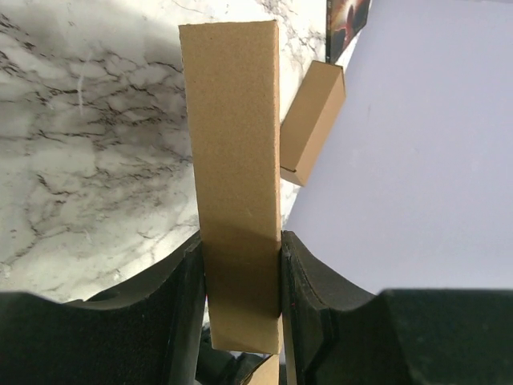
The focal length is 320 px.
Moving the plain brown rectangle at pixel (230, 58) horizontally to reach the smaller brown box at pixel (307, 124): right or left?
right
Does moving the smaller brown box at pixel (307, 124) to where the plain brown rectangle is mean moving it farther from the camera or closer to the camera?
closer
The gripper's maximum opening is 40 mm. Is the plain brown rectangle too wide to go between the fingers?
no
